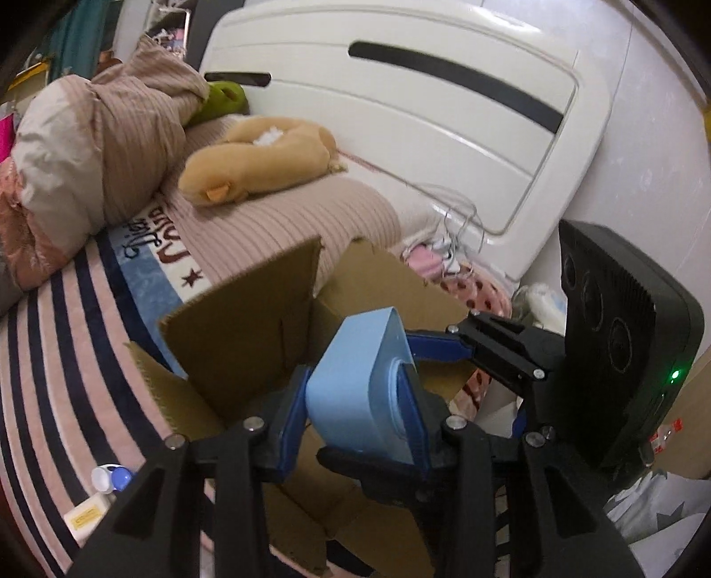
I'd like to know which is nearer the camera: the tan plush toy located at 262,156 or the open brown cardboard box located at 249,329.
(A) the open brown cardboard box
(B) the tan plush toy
(A)
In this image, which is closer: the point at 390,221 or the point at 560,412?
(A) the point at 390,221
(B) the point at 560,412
(B)
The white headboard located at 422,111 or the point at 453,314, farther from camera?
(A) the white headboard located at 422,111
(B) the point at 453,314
(A)
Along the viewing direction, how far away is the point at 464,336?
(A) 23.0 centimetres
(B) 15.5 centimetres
(B)
